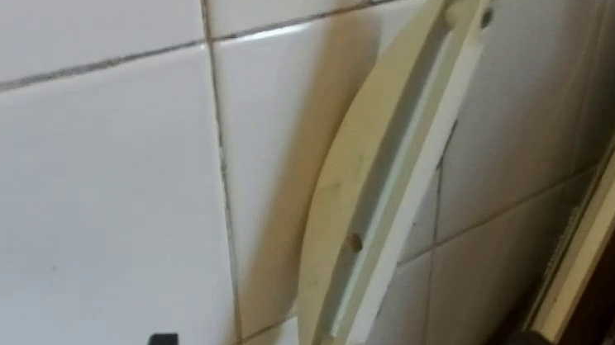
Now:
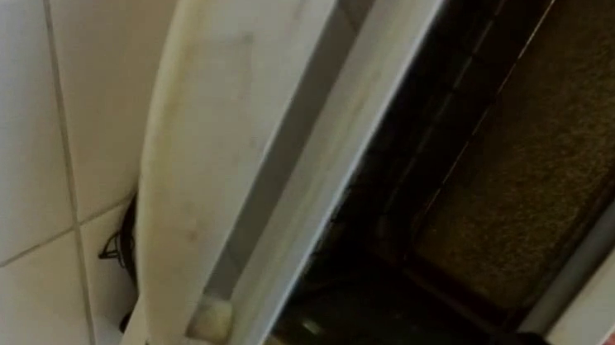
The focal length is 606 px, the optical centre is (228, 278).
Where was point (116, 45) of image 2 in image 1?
[464, 278]
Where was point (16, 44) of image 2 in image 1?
[410, 289]
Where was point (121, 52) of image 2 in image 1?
[467, 282]
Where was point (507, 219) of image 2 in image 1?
out of view
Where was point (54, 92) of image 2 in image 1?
[423, 318]
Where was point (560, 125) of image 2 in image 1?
out of view
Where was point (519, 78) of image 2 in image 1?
out of view
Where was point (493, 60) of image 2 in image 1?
out of view
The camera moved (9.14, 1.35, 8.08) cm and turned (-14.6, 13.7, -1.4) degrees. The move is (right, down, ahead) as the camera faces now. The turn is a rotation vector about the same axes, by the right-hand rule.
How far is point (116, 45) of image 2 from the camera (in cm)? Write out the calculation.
Same point in image 1: (464, 278)
Lens distortion: small
Without the rotation = (464, 278) rotated by (14.6, -13.7, 1.4) degrees = (314, 128)
Disparity in x = 314 − 116 = 198 px
Pixels from centre = 314 − 228 = 86 px
Depth = (focal length × move right − pixels from centre × move ahead) ÷ disparity = (606 × 9.14 − 86 × 8.08) ÷ 198 = (5538.84 − 694.88) ÷ 198 = 4843.96 ÷ 198 = 24.5 cm
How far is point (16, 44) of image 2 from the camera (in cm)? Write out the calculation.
Same point in image 1: (410, 289)
Lens distortion: small
Without the rotation = (410, 289) rotated by (14.6, -13.7, 1.4) degrees = (264, 137)
Disparity in x = 264 − 16 = 248 px
Pixels from centre = 264 − 228 = 36 px
Depth = (focal length × move right − pixels from centre × move ahead) ÷ disparity = (606 × 9.14 − 36 × 8.08) ÷ 248 = (5538.84 − 290.88) ÷ 248 = 5247.96 ÷ 248 = 21.2 cm
